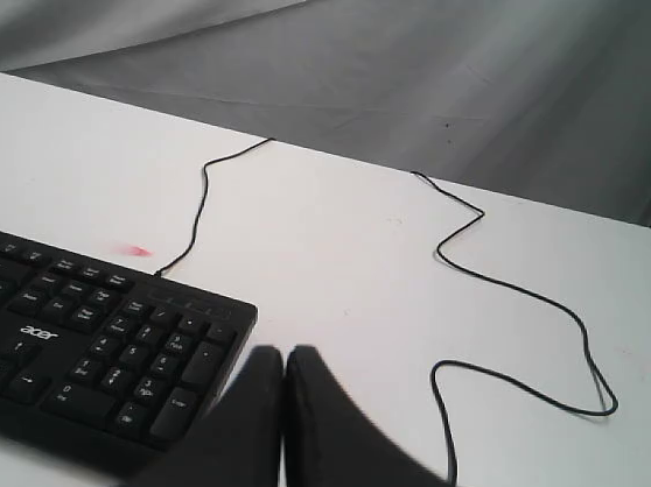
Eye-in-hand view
1. Is the keyboard at x=68, y=339 to the gripper's left or to its right?
left
2. Project the fingertip-to-keyboard at x=68, y=339 vector onto the approach axis: how long is it? Answer in cm.
20.1 cm
